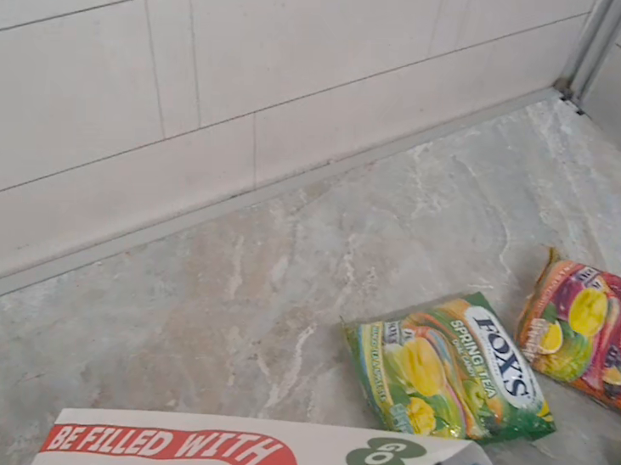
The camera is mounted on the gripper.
Question: Range to point (570, 288) (cm)?
Answer: about 53.3 centimetres

Question: Range to point (72, 89) (cm)?
Answer: about 49.1 centimetres

Question: Range to point (295, 344) (cm)?
Answer: about 50.8 centimetres

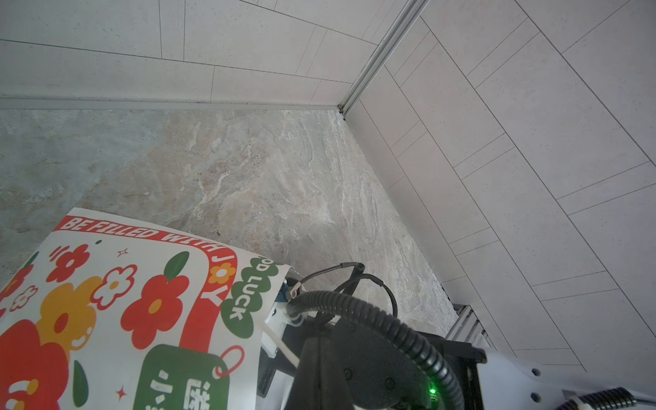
Question: Range to point (73, 58) (cm)?
Answer: about 36.1 centimetres

Question: Range to point (312, 227) (cm)?
Answer: about 52.3 centimetres

Question: Range to point (432, 256) (cm)?
Answer: about 74.4 centimetres

